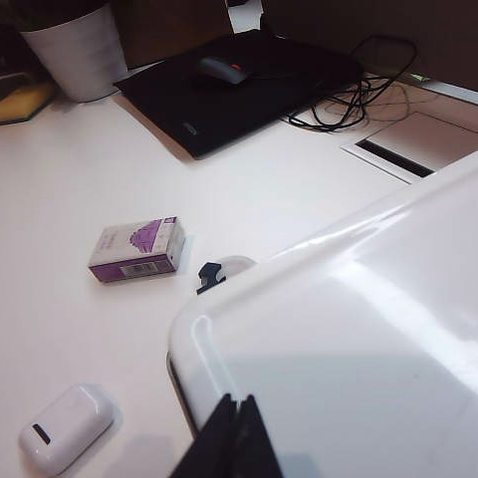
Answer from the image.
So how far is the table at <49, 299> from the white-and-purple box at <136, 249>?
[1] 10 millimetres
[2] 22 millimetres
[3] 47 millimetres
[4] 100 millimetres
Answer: [4] 100 millimetres
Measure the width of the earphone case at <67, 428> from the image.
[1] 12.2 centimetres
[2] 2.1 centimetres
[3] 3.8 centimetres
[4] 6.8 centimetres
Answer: [3] 3.8 centimetres
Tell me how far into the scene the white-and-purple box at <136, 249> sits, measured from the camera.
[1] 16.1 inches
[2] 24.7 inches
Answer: [1] 16.1 inches
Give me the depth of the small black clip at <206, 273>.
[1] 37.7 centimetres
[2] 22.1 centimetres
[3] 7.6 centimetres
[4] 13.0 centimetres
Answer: [1] 37.7 centimetres
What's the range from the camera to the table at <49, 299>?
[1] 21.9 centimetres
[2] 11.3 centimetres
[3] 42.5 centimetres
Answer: [3] 42.5 centimetres
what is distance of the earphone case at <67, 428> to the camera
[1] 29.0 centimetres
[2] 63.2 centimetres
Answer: [1] 29.0 centimetres
